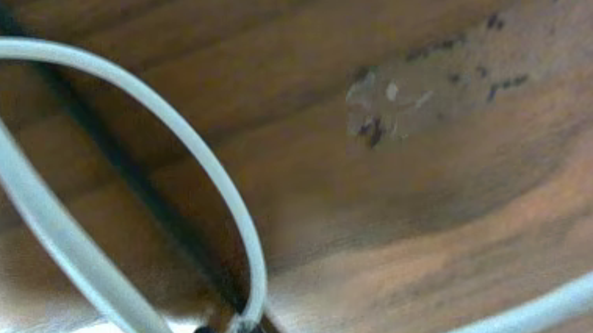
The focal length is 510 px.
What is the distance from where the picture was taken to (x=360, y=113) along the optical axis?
0.106m

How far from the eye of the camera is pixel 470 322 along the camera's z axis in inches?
4.81

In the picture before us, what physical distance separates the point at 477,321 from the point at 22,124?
0.108m

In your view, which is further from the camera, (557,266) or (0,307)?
(557,266)

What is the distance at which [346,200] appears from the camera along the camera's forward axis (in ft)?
0.357

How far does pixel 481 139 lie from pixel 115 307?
0.275 feet

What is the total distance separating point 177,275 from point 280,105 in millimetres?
41

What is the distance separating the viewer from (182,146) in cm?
9.8

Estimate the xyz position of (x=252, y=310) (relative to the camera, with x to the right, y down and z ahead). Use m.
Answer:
(-0.010, 0.031, 0.108)

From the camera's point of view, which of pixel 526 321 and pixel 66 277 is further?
pixel 526 321

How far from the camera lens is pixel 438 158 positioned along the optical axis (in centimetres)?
11.2

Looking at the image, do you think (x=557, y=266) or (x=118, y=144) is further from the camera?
(x=557, y=266)

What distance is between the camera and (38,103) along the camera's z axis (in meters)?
0.090

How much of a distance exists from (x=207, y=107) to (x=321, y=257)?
0.132 ft

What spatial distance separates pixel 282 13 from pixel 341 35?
0.012 metres

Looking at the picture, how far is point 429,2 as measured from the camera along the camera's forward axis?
0.345 ft

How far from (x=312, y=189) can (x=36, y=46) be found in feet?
0.196

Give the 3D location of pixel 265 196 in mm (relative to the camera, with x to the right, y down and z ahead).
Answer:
(-7, 6, 104)

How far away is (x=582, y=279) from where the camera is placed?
12.7 cm

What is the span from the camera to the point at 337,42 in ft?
0.335

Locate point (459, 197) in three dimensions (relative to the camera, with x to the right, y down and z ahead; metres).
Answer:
(0.034, 0.007, 0.115)
